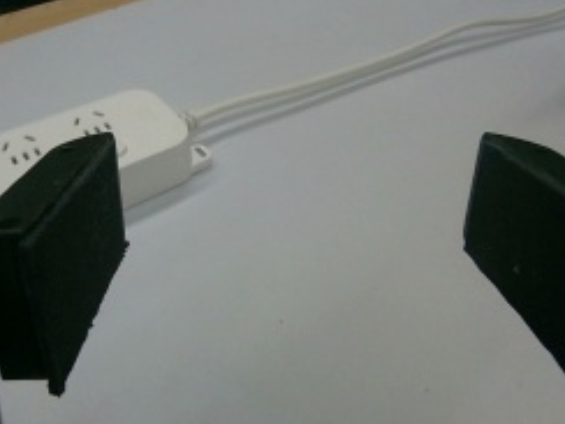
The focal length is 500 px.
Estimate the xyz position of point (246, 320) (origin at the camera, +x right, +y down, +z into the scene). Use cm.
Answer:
(-1.8, 5.2, 24.4)

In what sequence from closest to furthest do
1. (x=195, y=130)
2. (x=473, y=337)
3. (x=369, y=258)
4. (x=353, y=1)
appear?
1. (x=473, y=337)
2. (x=369, y=258)
3. (x=195, y=130)
4. (x=353, y=1)

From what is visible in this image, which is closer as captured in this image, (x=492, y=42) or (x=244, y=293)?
(x=244, y=293)

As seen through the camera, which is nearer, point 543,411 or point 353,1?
point 543,411

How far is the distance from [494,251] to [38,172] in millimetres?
86

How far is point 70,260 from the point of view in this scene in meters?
0.08

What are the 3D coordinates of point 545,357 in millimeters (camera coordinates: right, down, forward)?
(121, 67, 240)

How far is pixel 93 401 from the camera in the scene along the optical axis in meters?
0.21

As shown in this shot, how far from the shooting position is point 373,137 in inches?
13.83

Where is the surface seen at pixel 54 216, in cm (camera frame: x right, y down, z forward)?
(-3.6, 0.1, 7.7)

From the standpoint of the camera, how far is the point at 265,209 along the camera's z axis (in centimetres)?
29.7

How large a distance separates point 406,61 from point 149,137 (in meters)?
0.24

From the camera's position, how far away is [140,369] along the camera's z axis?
8.79 inches

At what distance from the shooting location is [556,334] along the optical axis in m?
0.09

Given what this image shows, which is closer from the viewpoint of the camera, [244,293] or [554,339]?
[554,339]

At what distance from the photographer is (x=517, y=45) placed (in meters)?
0.46

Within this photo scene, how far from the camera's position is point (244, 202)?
30.0 centimetres

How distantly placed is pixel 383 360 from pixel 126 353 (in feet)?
0.38

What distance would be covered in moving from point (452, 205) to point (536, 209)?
0.23 metres

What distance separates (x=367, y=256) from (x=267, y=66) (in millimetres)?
208

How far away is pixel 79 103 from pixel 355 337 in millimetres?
262

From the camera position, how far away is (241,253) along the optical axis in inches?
10.73

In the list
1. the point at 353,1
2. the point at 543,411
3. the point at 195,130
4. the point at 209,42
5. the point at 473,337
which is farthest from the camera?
the point at 353,1
